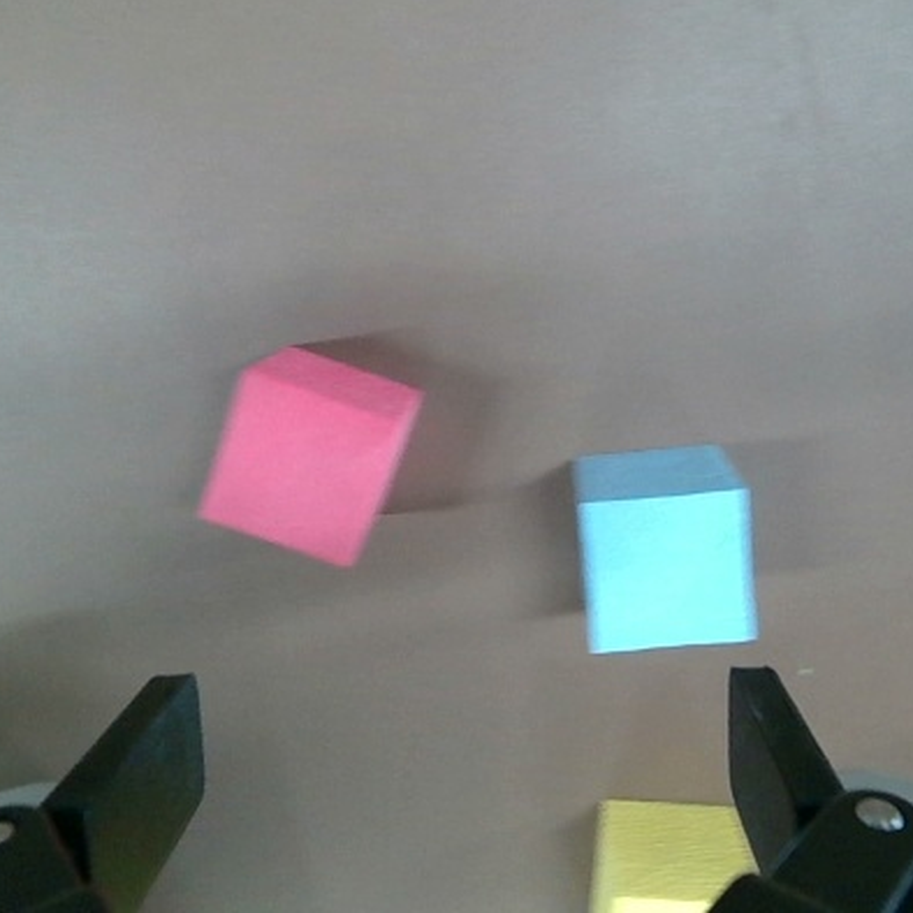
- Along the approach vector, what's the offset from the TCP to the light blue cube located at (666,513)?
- 162 mm
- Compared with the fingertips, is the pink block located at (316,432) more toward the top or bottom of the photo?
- Top
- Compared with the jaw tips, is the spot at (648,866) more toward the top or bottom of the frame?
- Bottom
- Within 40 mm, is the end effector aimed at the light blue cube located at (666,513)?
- No
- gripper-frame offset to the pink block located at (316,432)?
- Left 63 mm, up 15 mm and forward 164 mm
